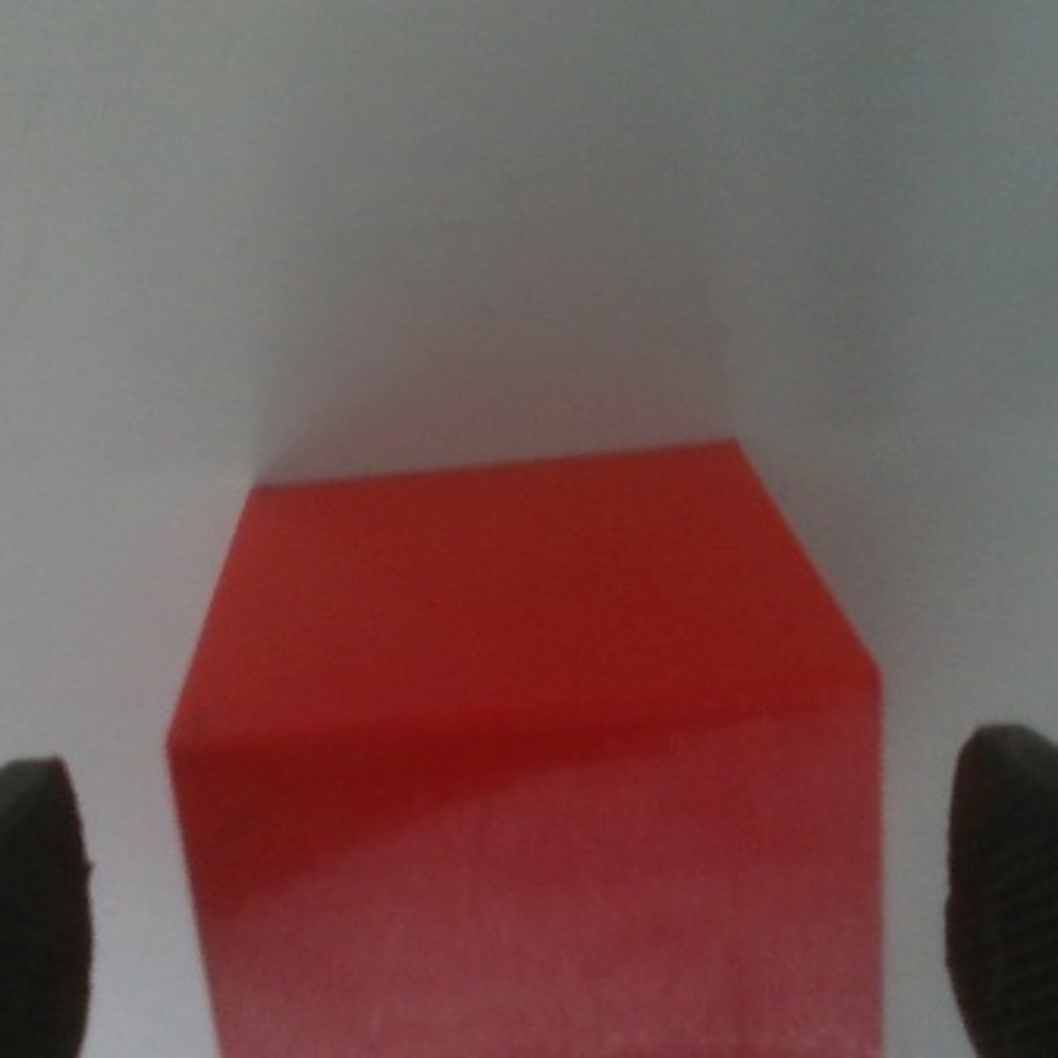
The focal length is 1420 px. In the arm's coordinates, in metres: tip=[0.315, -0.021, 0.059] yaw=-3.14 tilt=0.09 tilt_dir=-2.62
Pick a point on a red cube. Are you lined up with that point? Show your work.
Red cube: at (532, 748)
Spot straight below the gripper: (529, 864)
Error right in the picture ≈ -0.002 m
Error up in the picture ≈ 0.021 m
Picture right, in the arm's axes = (cos(yaw), sin(yaw)) = (cos(-3.14), sin(-3.14)) = (-1.000, -0.002)
Picture up, in the arm's axes = (-sin(yaw), cos(yaw)) = (0.002, -1.000)
Move = error right * picture right + error up * picture up = -0.002 * (-1.000, -0.002) + 0.021 * (0.002, -1.000) = (0.002, -0.021) m
Target = tip + move = (0.315, -0.021) + (0.002, -0.021) = (0.317, -0.042) m
Length of the move = sqrt(0.002^2 + (-0.021)^2) = 0.021 m
Lined up (within 0.02 m)? 0.021 >= 0.02, so no
